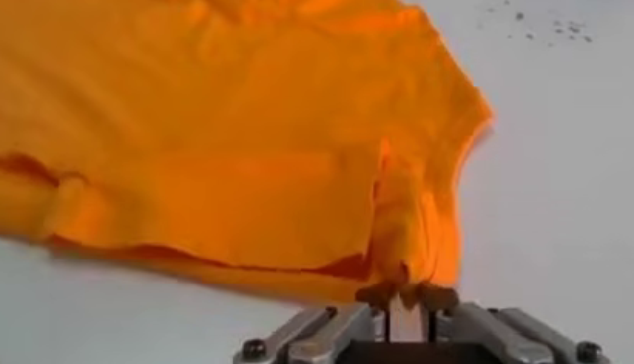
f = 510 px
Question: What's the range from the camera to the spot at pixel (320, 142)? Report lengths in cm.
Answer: The z-distance from the camera to the spot at pixel (320, 142) is 32.9 centimeters.

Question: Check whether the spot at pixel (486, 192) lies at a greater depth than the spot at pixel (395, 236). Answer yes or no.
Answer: yes

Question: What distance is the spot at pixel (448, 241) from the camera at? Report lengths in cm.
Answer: Relative to the camera, the spot at pixel (448, 241) sits at a depth of 26.8 centimeters.

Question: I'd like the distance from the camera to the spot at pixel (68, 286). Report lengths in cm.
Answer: Along the camera's viewing axis, the spot at pixel (68, 286) is 25.0 centimeters out.

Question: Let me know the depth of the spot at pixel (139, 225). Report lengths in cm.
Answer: In camera coordinates, the spot at pixel (139, 225) has a depth of 27.1 centimeters.

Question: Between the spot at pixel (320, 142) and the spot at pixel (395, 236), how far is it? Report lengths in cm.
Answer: The spot at pixel (395, 236) and the spot at pixel (320, 142) sit about 9.2 centimeters from each other.

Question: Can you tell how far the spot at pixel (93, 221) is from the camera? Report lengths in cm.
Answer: The z-distance from the camera to the spot at pixel (93, 221) is 27.3 centimeters.

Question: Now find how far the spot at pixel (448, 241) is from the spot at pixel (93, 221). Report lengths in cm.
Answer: The vector from the spot at pixel (93, 221) to the spot at pixel (448, 241) has a length of 18.5 centimeters.

